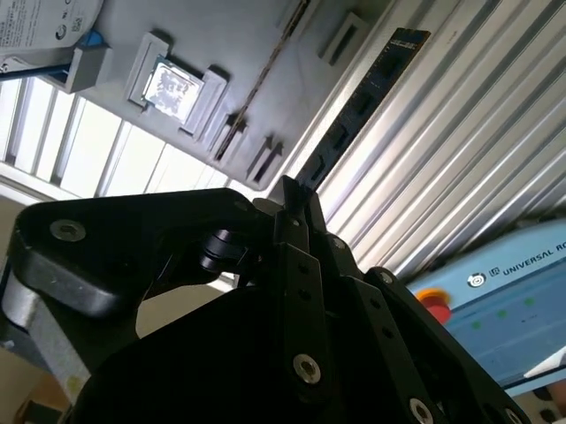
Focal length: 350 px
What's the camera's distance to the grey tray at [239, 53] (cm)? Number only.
26.0

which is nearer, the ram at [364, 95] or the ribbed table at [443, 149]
ram

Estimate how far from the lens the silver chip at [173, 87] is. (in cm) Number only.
26.1

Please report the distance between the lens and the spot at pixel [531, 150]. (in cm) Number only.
30.5

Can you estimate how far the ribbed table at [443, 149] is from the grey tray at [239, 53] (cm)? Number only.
19.1

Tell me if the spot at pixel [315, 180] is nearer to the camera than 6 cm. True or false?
False.

